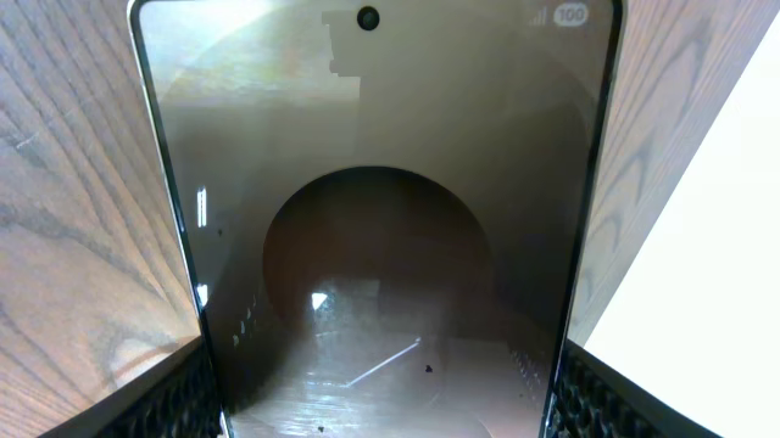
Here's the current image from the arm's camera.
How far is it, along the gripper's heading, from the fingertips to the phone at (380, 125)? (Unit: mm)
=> 6
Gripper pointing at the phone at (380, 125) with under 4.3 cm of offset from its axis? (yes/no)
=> No.
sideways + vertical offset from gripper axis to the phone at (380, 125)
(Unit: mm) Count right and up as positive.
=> (-1, 55)
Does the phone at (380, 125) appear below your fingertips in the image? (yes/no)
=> No.
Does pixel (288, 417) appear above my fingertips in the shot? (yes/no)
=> No.
